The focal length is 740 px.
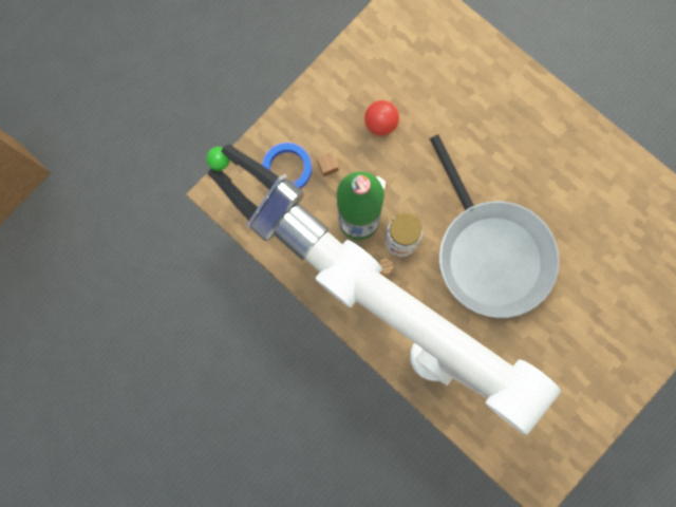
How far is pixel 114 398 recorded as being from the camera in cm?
245.1

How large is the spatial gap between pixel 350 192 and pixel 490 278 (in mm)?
418

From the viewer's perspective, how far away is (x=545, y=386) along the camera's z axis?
107.6 cm

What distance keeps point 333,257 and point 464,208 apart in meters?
0.463

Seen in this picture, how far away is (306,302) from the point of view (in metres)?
1.563

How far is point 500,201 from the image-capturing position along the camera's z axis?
154.4 cm

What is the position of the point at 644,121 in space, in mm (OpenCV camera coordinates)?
(1042, -447, 2570)

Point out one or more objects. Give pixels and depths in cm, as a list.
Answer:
- bottle [359,205]: 132.4 cm
- cube [327,164]: 157.2 cm
- ball [217,160]: 121.8 cm

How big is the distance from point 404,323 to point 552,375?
20.79 inches

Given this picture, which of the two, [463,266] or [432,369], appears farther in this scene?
[463,266]

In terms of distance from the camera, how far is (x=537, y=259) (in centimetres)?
156.6

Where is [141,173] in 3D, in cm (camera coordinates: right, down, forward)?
(-69.1, -28.0, 257.1)

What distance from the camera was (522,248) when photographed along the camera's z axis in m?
1.570

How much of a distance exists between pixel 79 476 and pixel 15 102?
1.334 m

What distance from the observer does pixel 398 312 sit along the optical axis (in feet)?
3.779

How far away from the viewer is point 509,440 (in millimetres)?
1513

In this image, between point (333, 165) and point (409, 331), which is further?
point (333, 165)
